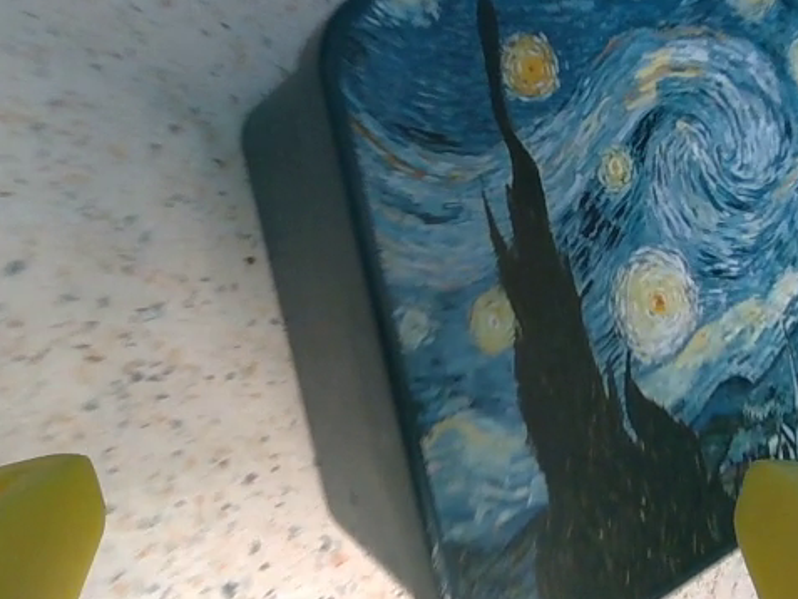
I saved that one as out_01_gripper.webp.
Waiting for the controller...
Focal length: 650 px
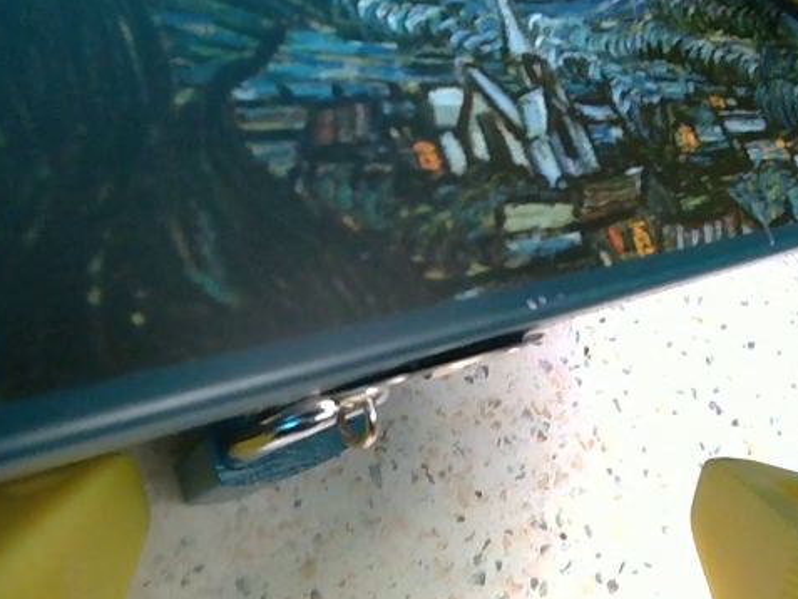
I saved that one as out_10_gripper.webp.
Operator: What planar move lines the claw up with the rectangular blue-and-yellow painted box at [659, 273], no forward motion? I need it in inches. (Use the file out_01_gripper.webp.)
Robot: 2.0in to the right, then 0.3in up
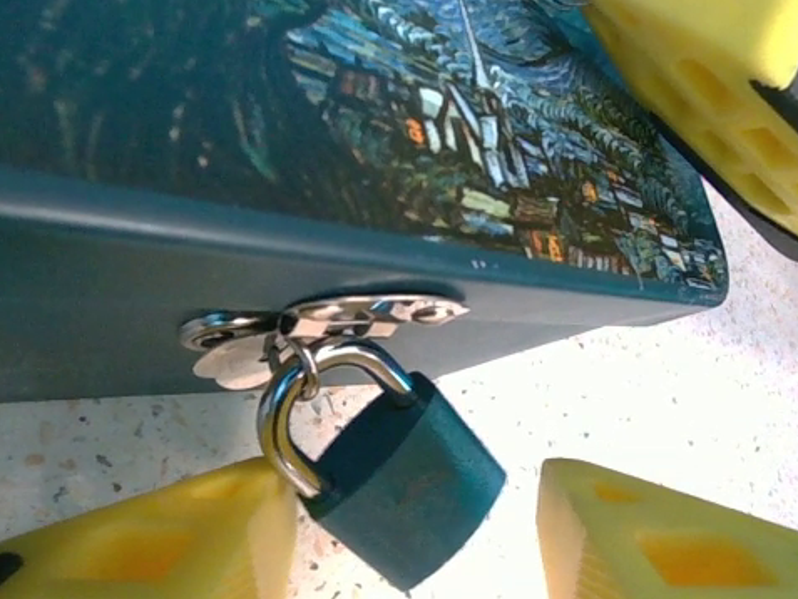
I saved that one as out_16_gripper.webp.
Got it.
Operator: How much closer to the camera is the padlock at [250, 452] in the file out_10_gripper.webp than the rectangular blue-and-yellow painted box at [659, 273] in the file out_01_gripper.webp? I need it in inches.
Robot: 1.7in
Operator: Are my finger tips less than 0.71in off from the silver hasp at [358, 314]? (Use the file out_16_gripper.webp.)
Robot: Nope
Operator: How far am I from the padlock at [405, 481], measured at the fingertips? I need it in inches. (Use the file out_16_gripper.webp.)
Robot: Approx. 0.4in
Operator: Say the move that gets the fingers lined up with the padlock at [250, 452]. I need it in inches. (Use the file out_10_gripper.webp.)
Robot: 0.9in to the left, then 0.3in up
